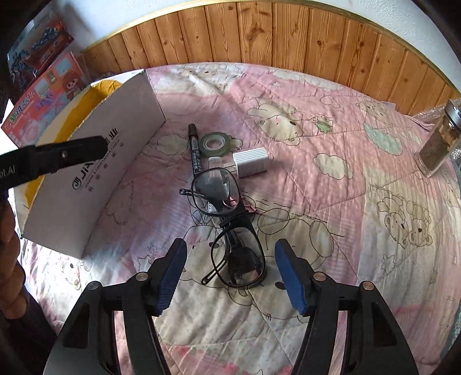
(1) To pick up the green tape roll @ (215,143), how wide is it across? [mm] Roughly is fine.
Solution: Maybe 49 millimetres.
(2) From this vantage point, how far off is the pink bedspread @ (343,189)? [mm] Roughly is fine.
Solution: Depth: 210 millimetres.
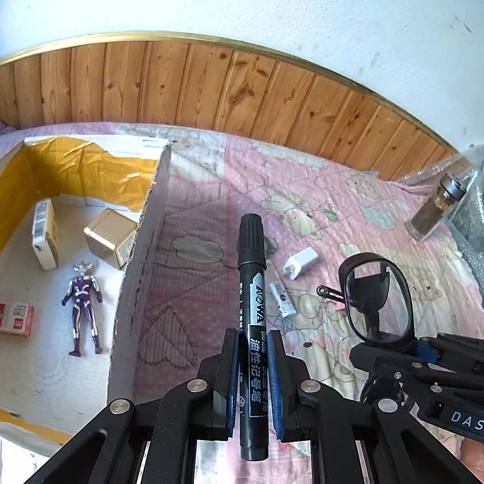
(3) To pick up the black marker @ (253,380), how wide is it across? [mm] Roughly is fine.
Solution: Maybe 12 millimetres.
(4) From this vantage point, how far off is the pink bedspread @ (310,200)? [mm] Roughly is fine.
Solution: Depth: 462 millimetres.
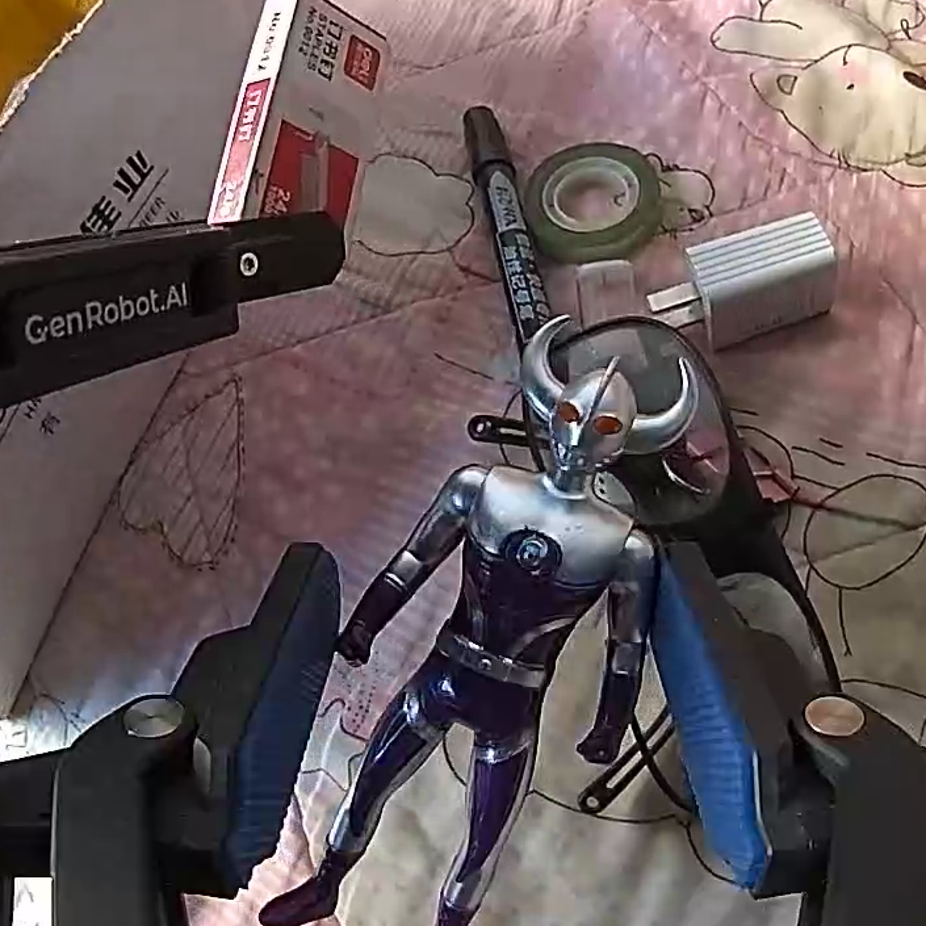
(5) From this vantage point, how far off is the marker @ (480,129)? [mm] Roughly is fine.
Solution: Depth: 299 millimetres.
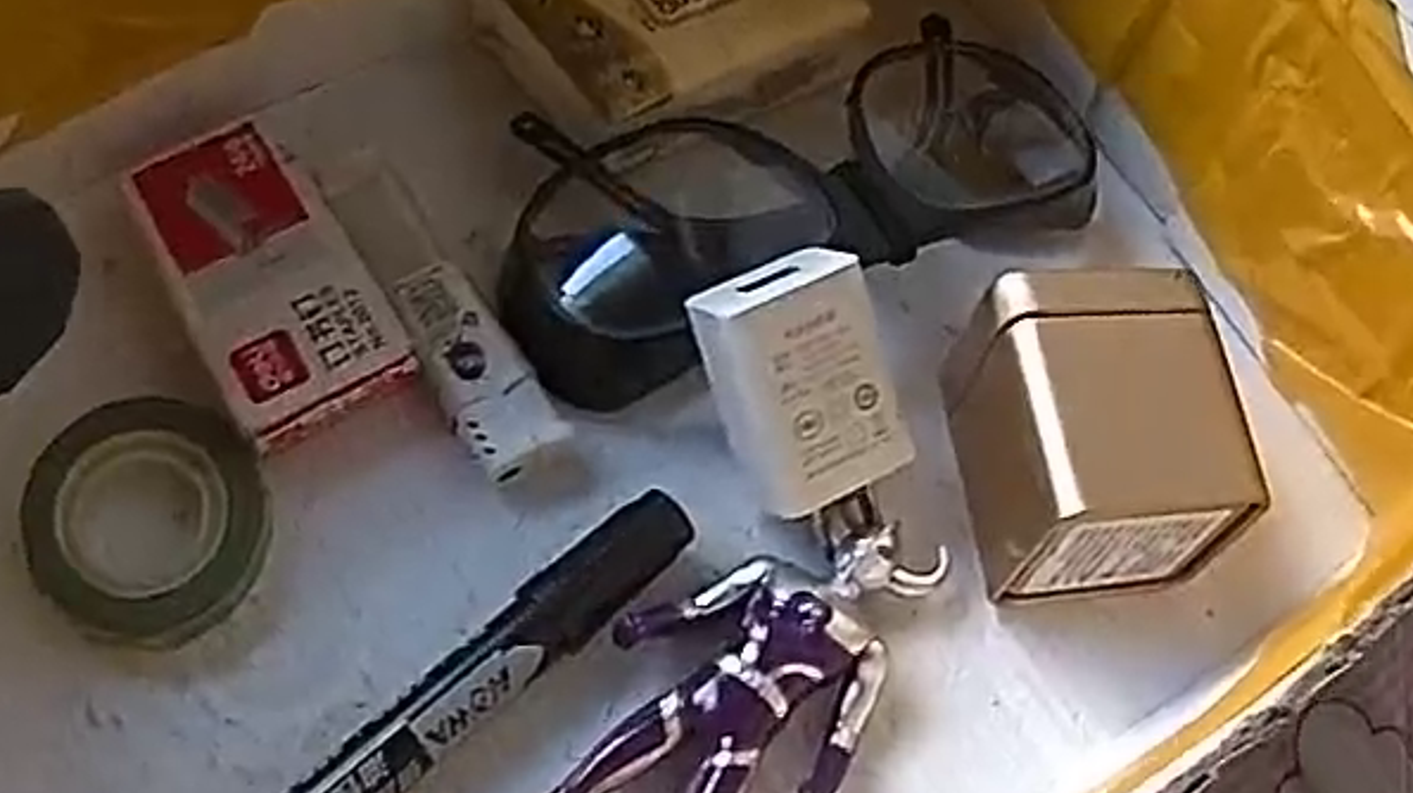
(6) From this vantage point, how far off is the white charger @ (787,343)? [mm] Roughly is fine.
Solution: Depth: 261 millimetres.
